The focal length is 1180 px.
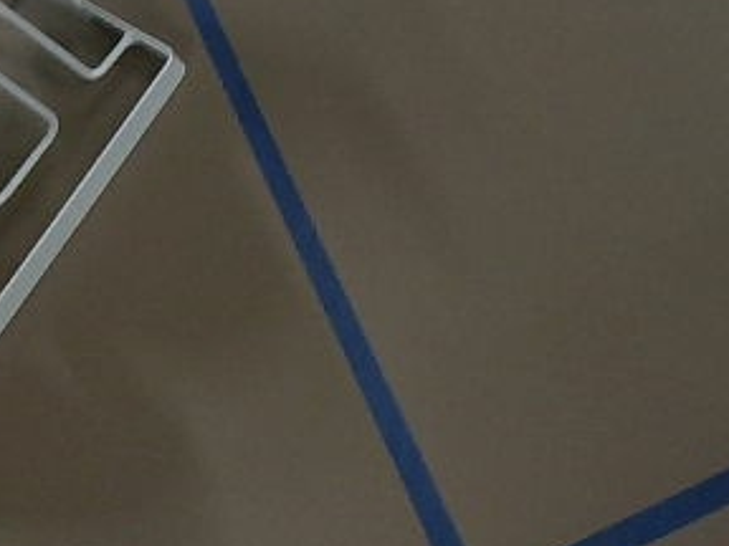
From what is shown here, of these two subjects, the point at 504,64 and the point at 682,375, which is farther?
the point at 504,64

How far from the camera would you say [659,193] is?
16.23 inches

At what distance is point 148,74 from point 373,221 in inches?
4.61

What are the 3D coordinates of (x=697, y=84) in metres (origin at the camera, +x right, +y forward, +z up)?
(0.120, 0.419, 0.068)

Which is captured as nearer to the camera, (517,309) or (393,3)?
(517,309)

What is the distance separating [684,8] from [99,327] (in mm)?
250

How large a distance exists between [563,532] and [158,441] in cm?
14.8

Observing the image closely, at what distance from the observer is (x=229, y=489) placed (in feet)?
1.390

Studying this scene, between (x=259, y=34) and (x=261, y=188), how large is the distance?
67 millimetres

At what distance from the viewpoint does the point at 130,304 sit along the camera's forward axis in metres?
0.453

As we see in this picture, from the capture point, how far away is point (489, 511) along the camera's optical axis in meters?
0.399

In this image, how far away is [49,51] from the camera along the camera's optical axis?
45.1 centimetres

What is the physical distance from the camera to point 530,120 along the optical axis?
43.2 centimetres

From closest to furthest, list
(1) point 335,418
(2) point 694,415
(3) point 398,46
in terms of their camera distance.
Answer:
(2) point 694,415 → (1) point 335,418 → (3) point 398,46

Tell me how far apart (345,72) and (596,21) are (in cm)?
9.8

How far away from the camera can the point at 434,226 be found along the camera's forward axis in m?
0.430

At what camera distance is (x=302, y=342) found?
43.1 cm

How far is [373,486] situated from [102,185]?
0.162 metres

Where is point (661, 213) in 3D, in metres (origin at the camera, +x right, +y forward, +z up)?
(0.104, 0.410, 0.021)

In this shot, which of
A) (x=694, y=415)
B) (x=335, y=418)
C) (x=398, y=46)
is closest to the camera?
(x=694, y=415)

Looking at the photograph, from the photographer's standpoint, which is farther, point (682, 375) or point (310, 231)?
point (310, 231)

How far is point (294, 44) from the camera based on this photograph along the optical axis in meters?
0.466

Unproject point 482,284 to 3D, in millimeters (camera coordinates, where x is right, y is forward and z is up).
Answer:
(42, 420, -4)
